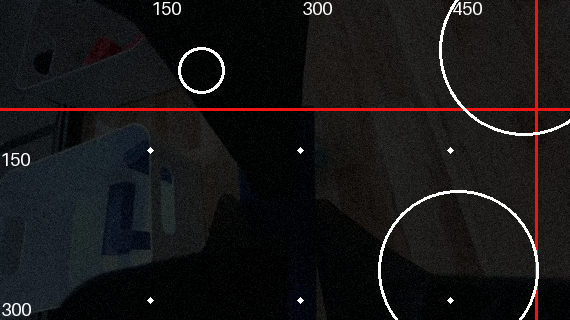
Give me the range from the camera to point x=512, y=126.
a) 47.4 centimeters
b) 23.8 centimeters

b

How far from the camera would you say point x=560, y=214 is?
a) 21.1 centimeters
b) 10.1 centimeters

a

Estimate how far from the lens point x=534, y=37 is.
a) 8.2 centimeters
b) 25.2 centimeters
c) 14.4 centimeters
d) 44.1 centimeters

b

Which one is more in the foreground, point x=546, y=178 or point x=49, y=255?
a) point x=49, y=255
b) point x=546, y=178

b

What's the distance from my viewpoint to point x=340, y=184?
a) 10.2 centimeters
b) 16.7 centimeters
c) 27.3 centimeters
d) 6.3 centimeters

c

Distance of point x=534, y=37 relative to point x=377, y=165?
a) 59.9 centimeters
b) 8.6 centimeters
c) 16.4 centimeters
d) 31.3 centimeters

c

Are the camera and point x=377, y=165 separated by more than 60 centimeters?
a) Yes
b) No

b

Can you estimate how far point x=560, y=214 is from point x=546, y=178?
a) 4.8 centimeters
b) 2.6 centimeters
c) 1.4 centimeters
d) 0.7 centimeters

b

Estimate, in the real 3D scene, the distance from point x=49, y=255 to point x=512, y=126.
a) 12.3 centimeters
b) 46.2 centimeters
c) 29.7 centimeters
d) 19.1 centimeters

b

